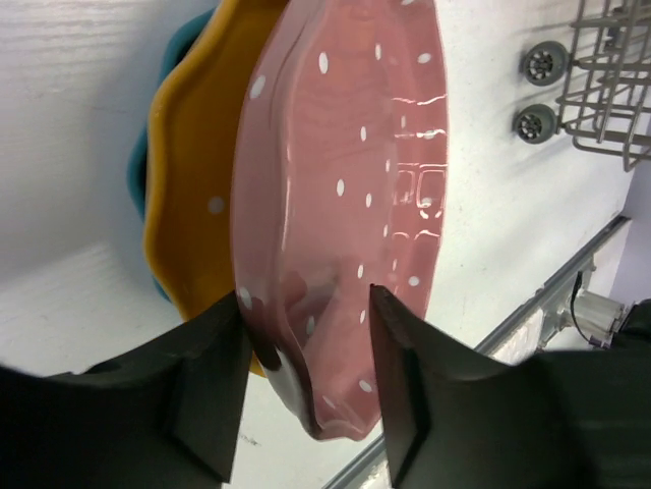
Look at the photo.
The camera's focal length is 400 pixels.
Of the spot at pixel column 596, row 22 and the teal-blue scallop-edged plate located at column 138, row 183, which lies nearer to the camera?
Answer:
teal-blue scallop-edged plate located at column 138, row 183
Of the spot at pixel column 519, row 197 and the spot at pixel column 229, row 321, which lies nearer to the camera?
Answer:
spot at pixel column 229, row 321
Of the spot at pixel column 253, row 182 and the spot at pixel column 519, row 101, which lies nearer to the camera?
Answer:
spot at pixel column 253, row 182
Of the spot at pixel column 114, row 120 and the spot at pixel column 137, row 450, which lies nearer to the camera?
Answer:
spot at pixel column 137, row 450
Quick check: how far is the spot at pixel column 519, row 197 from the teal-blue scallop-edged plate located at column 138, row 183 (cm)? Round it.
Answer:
39
